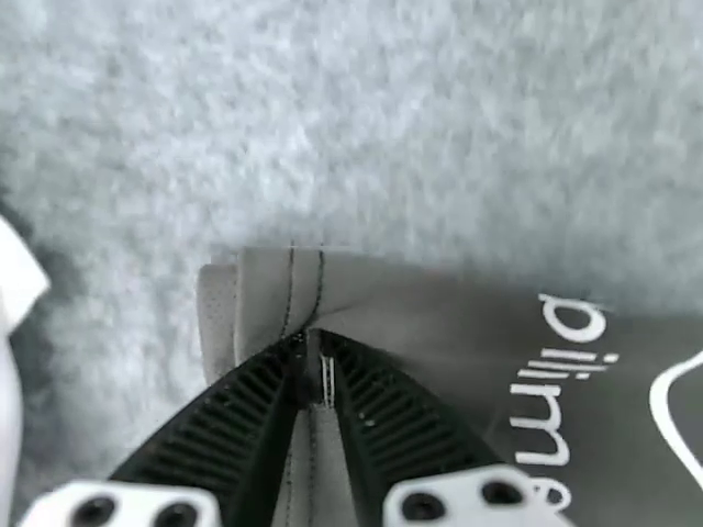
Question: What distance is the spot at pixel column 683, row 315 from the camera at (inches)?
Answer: 4.9in

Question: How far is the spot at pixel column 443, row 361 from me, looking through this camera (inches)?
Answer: 4.8in

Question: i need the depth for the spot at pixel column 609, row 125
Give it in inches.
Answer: 4.4in

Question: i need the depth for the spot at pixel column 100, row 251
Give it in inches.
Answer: 4.7in

